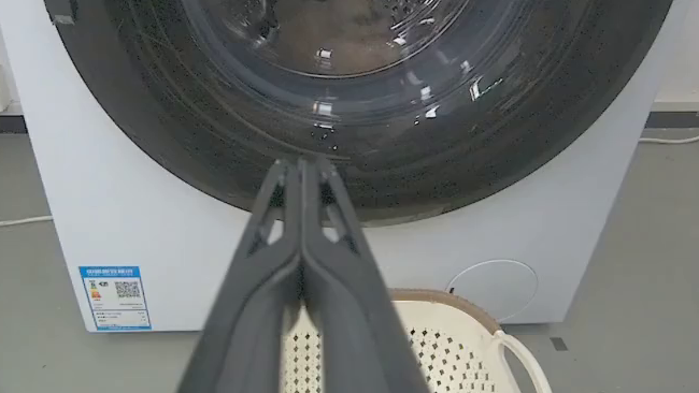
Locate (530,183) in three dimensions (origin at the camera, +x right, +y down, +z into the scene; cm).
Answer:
(19.2, -1.5, 57.7)

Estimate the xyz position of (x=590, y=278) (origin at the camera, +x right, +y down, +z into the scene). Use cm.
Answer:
(36.6, 12.4, 84.1)

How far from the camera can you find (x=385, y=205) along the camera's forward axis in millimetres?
522

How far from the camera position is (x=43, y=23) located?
414 millimetres

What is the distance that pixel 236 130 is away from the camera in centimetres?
47.8

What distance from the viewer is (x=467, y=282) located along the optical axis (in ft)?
2.175

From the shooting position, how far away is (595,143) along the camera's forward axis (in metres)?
0.554

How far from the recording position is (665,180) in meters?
1.060

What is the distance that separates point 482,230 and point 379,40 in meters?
0.249

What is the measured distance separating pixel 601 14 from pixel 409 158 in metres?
0.200

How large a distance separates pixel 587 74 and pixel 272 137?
0.282 metres

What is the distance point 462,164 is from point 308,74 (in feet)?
0.572

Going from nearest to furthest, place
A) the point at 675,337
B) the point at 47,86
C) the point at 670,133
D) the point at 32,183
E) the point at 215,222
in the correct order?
the point at 47,86, the point at 215,222, the point at 675,337, the point at 32,183, the point at 670,133

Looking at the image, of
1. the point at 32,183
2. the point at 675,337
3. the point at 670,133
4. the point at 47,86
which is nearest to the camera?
the point at 47,86

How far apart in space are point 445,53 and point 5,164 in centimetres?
91.3

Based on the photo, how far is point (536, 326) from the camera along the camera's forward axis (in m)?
0.764

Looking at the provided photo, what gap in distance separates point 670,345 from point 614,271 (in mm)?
138

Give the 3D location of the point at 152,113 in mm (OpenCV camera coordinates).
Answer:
(-175, -73, 449)

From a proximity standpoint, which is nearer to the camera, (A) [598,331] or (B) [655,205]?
(A) [598,331]

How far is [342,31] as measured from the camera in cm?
49.5

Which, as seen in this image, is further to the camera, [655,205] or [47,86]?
[655,205]

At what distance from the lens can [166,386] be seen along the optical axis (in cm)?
64.3

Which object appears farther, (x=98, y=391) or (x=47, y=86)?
(x=98, y=391)
